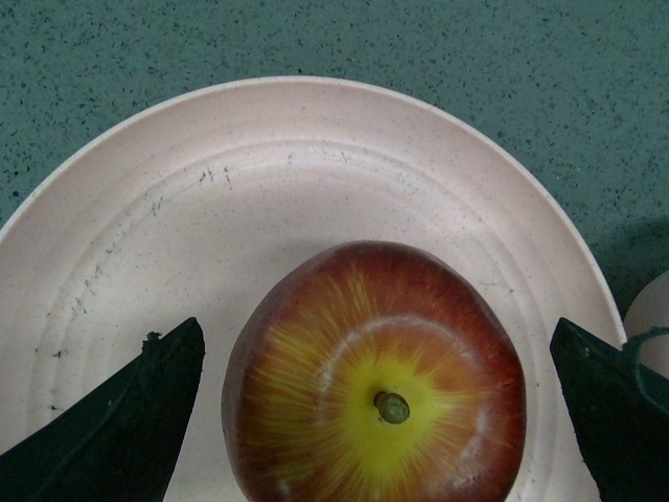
<question>what sideways move puts the gripper in line with the plate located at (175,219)? Answer in centimetres.</question>
<answer>Taken left-right from the claw, the plate is located 7.2 centimetres left.</answer>
<question>Please estimate the fingertips' distance from the apple. Answer in centimetres.</question>
<answer>Straight-line range from the fingertips to the apple: 1.6 centimetres.</answer>
<question>If the gripper moves 10 centimetres in the direction it points, is it still short of the plate, or not?</question>
<answer>no</answer>
